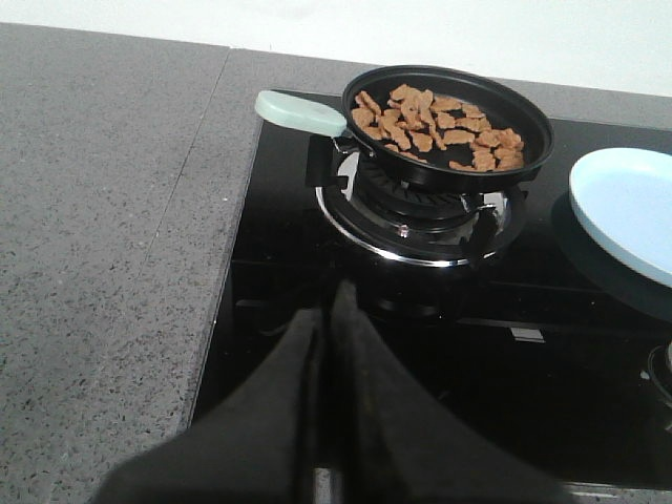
Pixel (377,340) or pixel (492,373): which one is nearer the camera?
pixel (377,340)
How far is pixel (463,114) from me, looking through this camera (cm)?
approximately 45.2 cm
Let me know how far beyond pixel (276,456) pixel (348,247) sits along the viewing direction. [cm]
approximately 34.3 cm
